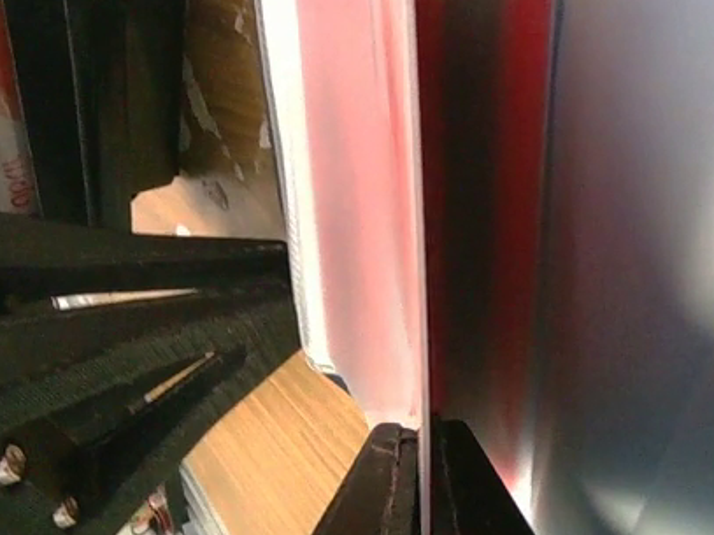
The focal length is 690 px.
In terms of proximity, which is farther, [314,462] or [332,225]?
[314,462]

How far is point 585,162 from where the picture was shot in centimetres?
8.2

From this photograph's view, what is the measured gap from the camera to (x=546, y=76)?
3.24 inches

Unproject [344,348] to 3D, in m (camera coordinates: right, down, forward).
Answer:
(-0.002, 0.015, 0.134)

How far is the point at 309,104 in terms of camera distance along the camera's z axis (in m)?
0.12

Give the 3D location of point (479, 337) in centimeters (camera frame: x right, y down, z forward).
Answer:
(2.0, 1.1, 10.9)

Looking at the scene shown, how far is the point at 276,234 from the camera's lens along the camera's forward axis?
174mm

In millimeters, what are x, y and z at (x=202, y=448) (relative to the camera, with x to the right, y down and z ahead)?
(-70, 83, 330)

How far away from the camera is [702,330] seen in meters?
0.07

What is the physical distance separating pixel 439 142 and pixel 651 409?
47mm

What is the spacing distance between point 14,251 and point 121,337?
0.03 m

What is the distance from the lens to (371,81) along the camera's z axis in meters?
0.10

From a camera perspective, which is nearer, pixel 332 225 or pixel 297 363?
pixel 332 225

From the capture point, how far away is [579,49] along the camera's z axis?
76 mm

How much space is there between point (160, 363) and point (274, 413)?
82mm

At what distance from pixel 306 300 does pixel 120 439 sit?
0.06m

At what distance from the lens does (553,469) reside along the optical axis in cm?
10.8

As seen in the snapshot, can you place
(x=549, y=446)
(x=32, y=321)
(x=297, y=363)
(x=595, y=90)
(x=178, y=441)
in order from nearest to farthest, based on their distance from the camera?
(x=595, y=90) → (x=549, y=446) → (x=32, y=321) → (x=178, y=441) → (x=297, y=363)

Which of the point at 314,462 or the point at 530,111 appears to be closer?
the point at 530,111

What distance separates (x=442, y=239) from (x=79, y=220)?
130mm

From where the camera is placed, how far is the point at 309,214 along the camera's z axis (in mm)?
127

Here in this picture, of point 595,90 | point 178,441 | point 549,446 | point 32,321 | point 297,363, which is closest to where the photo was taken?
point 595,90

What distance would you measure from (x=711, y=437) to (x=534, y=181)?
38 millimetres
